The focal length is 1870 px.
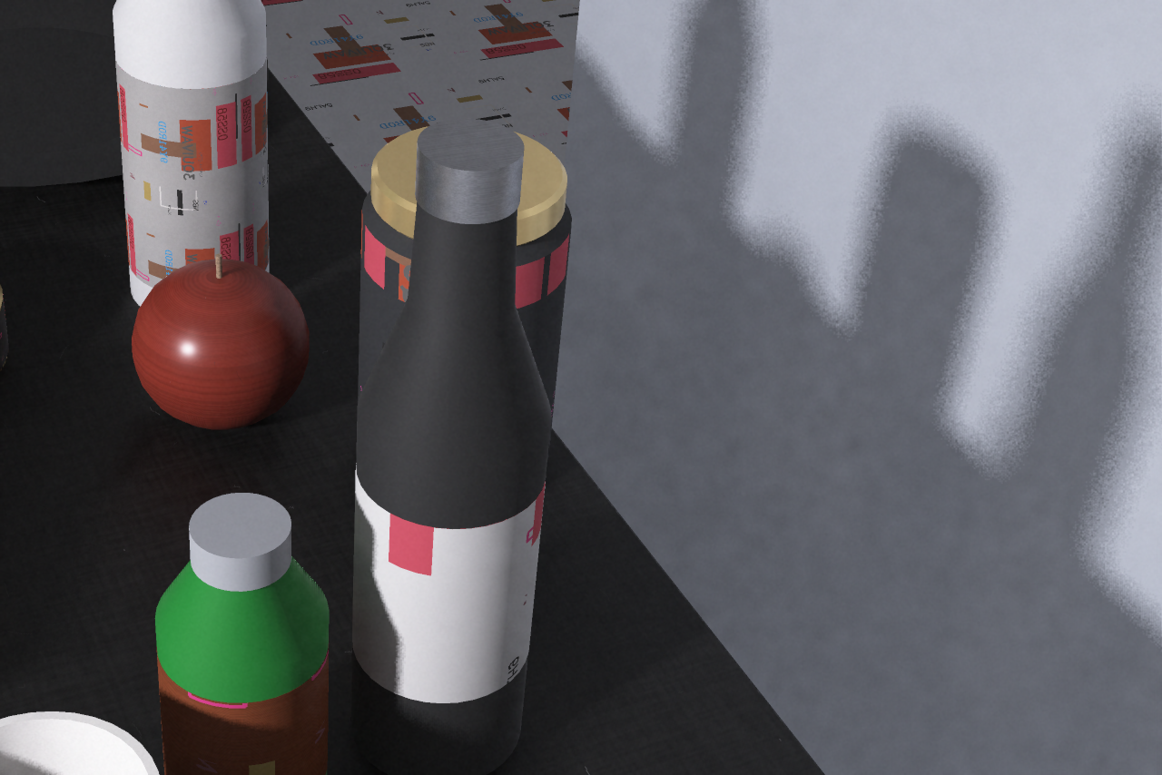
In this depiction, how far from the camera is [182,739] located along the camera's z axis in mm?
581

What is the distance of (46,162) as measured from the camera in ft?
3.028

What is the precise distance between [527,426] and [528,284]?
14.1cm

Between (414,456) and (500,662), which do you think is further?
(500,662)

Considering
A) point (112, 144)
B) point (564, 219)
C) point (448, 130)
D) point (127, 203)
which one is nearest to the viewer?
point (448, 130)

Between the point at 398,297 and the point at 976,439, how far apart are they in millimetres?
466

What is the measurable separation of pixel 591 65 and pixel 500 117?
1505 mm

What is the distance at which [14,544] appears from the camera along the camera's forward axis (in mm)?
715

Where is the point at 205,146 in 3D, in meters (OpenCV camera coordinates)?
(-0.158, -0.102, 0.791)

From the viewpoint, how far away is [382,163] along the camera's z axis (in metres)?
0.698

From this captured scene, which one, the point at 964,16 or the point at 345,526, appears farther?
the point at 964,16

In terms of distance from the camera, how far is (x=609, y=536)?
0.749 meters

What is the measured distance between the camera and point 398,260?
68.8cm

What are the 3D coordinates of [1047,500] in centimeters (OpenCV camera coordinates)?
(25.1, 6.1, 101.1)

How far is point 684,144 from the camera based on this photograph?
127.8cm

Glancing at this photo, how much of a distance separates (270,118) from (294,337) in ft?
0.904

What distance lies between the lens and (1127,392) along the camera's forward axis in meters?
0.936
